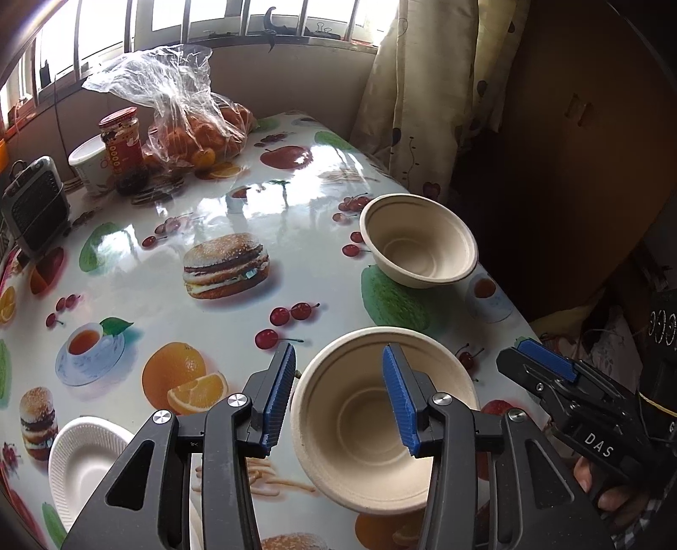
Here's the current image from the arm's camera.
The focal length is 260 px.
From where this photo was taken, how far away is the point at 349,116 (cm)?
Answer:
65.7 centimeters
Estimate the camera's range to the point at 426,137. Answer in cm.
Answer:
47.4 centimeters
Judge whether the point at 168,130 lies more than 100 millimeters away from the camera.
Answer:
Yep
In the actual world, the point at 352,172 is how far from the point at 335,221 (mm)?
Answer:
121 millimeters
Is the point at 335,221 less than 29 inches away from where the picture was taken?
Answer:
Yep
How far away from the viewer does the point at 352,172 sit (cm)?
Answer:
38.9 centimeters
